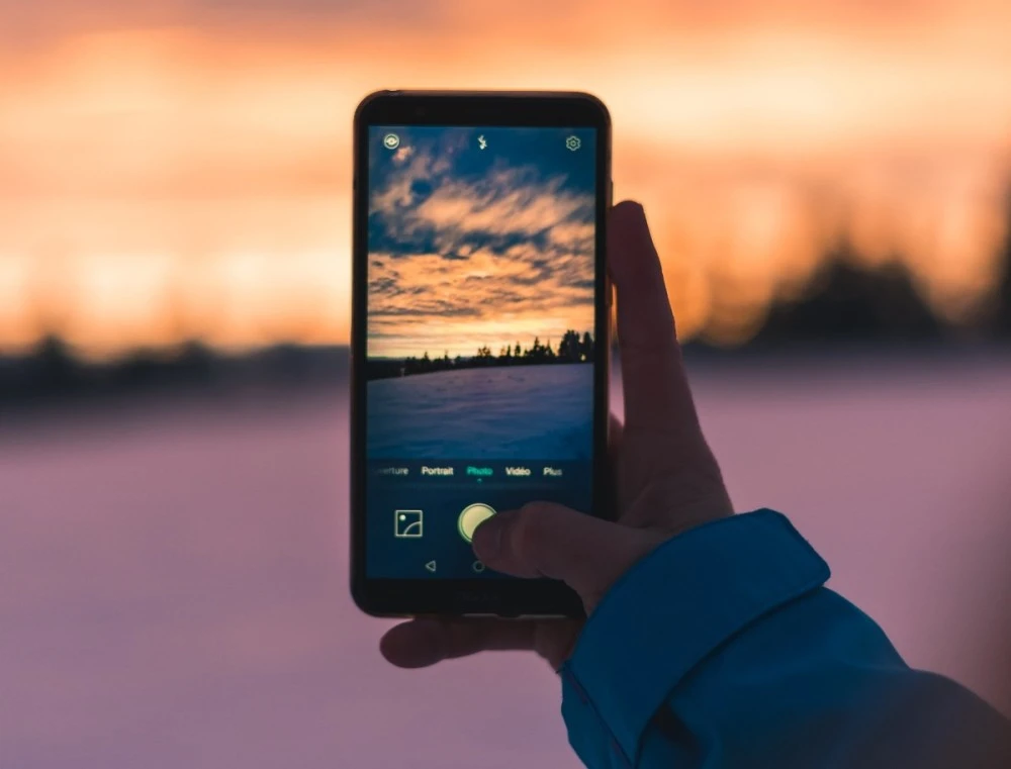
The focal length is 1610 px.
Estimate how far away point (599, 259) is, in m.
0.472
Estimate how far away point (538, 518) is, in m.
0.414
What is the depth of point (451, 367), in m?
0.474
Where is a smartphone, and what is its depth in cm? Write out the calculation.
Location: (475, 338)
Edges: (451, 612), (495, 95)
Span in the image = √((495 - 451)² + (612 - 95)²) = 519 px
True span ≈ 15.3 cm
Depth = focal length × true span / span in the image = 1610 × 15.3 / 519 = 47.5 cm
